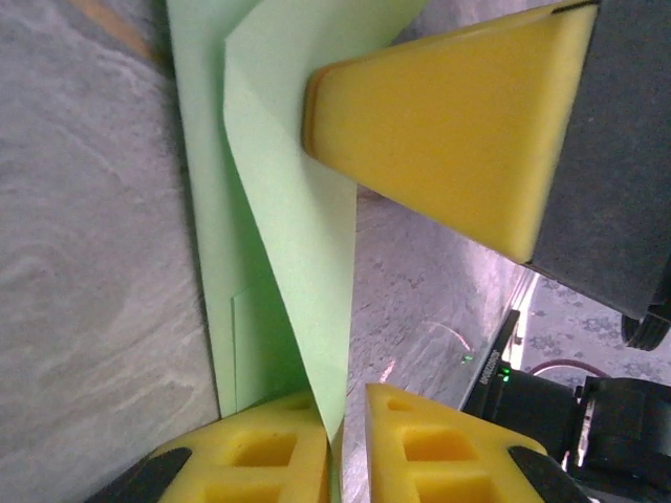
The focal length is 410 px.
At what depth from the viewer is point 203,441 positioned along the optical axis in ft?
0.22

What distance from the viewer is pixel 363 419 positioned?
0.14 metres

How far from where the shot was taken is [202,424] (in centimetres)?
7.2

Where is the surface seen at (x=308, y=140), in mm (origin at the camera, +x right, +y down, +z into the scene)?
(-5, -19, 69)

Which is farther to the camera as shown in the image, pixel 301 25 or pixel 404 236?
pixel 404 236

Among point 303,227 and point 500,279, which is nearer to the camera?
point 303,227

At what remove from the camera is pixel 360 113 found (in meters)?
0.06

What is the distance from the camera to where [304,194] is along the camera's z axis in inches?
2.84

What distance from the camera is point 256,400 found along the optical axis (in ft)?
0.26

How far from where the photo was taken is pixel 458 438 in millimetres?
69

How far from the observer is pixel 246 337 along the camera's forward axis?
0.07 meters

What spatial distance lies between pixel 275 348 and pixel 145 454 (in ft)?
0.09

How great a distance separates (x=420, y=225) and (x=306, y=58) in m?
0.09

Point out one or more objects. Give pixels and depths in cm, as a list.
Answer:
- paper (282, 210): 6.8 cm

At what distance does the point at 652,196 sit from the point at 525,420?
29.8 cm

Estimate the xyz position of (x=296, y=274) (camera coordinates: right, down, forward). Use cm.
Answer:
(-0.8, 0.4, 7.3)

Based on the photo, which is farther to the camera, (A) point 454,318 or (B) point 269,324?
(A) point 454,318

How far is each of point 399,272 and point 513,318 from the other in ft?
1.01
